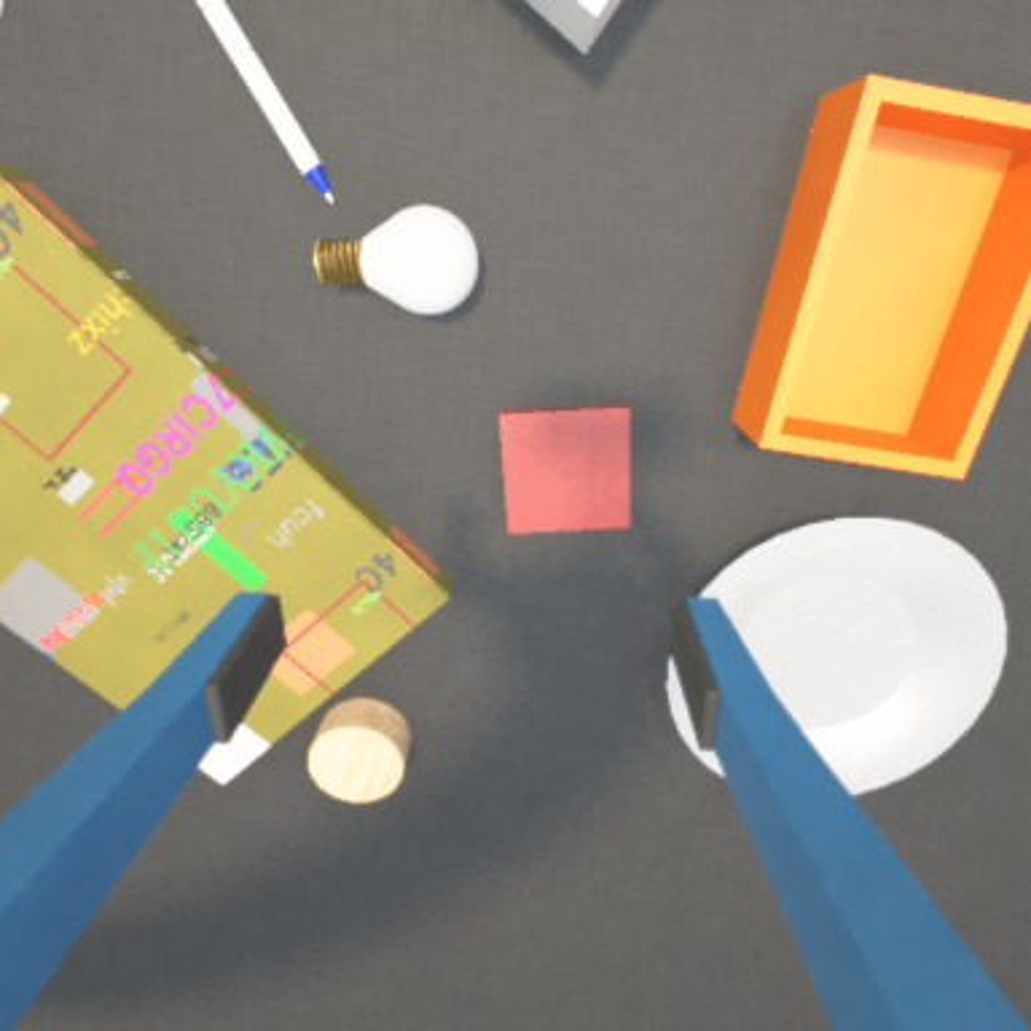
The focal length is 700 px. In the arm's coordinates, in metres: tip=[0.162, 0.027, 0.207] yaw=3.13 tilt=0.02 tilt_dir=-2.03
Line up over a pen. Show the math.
Pen: at (264, 92)
Where the gripper would land: (510, 386)
Gap right in the picture ≈ -0.085 m
Gap up in the picture ≈ 0.104 m
Picture right, in the arm's axes = (cos(yaw), sin(yaw)) = (cos(3.13), sin(3.13)) = (-1.000, 0.012)
Picture up, in the arm's axes = (-sin(yaw), cos(yaw)) = (-0.012, -1.000)
Move = gap right * picture right + gap up * picture up = -0.085 * (-1.000, 0.012) + 0.104 * (-0.012, -1.000) = (0.084, -0.105) m
New position = tip + move = (0.162, 0.027) + (0.084, -0.105) = (0.246, -0.078) m
Length of the move = sqrt(0.084^2 + (-0.105)^2) = 0.134 m
Lined up already (within 0.02 m)? 0.134 >= 0.02, so no
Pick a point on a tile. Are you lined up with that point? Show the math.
Tile: at (567, 468)
Where the gripper would land: (510, 386)
Gap right in the picture ≈ 0.023 m
Gap up in the picture ≈ -0.034 m
Picture right, in the arm's axes = (cos(yaw), sin(yaw)) = (cos(3.13), sin(3.13)) = (-1.000, 0.012)
Picture up, in the arm's axes = (-sin(yaw), cos(yaw)) = (-0.012, -1.000)
Move = gap right * picture right + gap up * picture up = 0.023 * (-1.000, 0.012) + (-0.034) * (-0.012, -1.000) = (-0.023, 0.034) m
New position = tip + move = (0.162, 0.027) + (-0.023, 0.034) = (0.139, 0.061) m
Length of the move = sqrt((-0.023)^2 + 0.034^2) = 0.041 m
Lined up (within 0.02 m)? 0.041 >= 0.02, so no
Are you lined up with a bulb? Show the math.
Bulb: at (406, 261)
Where the gripper would land: (510, 386)
Gap right in the picture ≈ -0.035 m
Gap up in the picture ≈ 0.050 m
Picture right, in the arm's axes = (cos(yaw), sin(yaw)) = (cos(3.13), sin(3.13)) = (-1.000, 0.012)
Picture up, in the arm's axes = (-sin(yaw), cos(yaw)) = (-0.012, -1.000)
Move = gap right * picture right + gap up * picture up = -0.035 * (-1.000, 0.012) + 0.050 * (-0.012, -1.000) = (0.034, -0.050) m
New position = tip + move = (0.162, 0.027) + (0.034, -0.050) = (0.196, -0.023) m
Length of the move = sqrt(0.034^2 + (-0.050)^2) = 0.060 m
Lined up (within 0.02 m)? 0.060 >= 0.02, so no
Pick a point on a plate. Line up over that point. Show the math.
Plate: at (865, 643)
Where the gripper would land: (510, 386)
Gap right in the picture ≈ 0.168 m
Gap up in the picture ≈ -0.122 m
Picture right, in the arm's axes = (cos(yaw), sin(yaw)) = (cos(3.13), sin(3.13)) = (-1.000, 0.012)
Picture up, in the arm's axes = (-sin(yaw), cos(yaw)) = (-0.012, -1.000)
Move = gap right * picture right + gap up * picture up = 0.168 * (-1.000, 0.012) + (-0.122) * (-0.012, -1.000) = (-0.167, 0.124) m
New position = tip + move = (0.162, 0.027) + (-0.167, 0.124) = (-0.005, 0.151) m
Length of the move = sqrt((-0.167)^2 + 0.124^2) = 0.208 m
Lined up already (within 0.02 m)? 0.208 >= 0.02, so no
